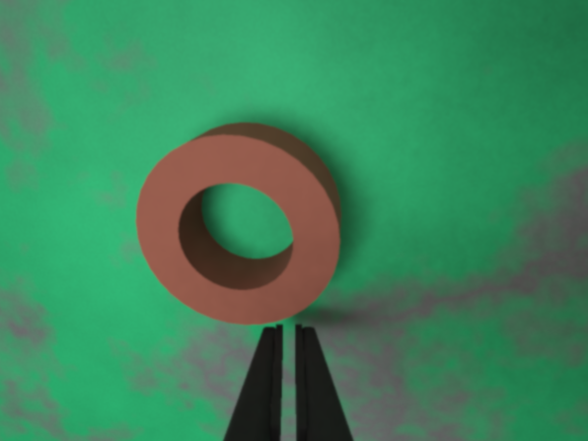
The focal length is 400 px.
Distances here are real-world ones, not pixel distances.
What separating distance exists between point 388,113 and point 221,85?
0.05 metres

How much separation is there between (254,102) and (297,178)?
2.9 cm

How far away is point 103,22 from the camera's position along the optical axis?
0.11 m

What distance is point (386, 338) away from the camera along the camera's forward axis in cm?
13.6

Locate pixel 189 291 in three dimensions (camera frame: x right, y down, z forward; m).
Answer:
(-0.031, 0.021, 0.115)

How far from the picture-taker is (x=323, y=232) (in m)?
0.10

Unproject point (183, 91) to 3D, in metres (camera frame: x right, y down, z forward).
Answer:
(-0.031, -0.037, 0.112)

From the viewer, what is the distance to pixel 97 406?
169 mm

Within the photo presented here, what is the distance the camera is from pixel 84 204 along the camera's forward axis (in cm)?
13.1

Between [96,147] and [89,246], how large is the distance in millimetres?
36

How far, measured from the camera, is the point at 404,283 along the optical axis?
12.7 centimetres

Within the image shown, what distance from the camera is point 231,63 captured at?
0.352 ft

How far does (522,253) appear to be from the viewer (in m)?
0.12

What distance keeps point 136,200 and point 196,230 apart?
24 mm

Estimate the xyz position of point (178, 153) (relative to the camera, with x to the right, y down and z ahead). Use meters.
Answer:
(-0.029, -0.017, 0.099)

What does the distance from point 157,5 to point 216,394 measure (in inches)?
5.39

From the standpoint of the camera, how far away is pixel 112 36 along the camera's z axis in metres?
0.11
